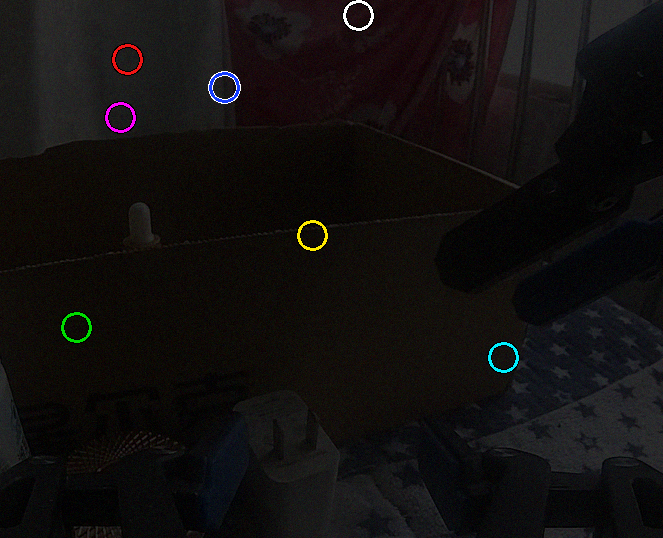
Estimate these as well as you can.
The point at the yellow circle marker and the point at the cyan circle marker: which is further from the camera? The point at the cyan circle marker
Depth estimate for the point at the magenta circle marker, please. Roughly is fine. 1.06 metres
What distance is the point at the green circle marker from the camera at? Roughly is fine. 0.17 metres
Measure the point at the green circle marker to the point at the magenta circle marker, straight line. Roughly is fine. 1.02 metres
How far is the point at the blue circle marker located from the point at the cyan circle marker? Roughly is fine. 1.10 metres
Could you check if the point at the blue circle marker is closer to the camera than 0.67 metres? No
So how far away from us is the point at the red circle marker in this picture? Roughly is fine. 1.03 metres
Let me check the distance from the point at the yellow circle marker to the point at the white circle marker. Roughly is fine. 1.32 metres
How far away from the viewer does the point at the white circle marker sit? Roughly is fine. 1.34 metres
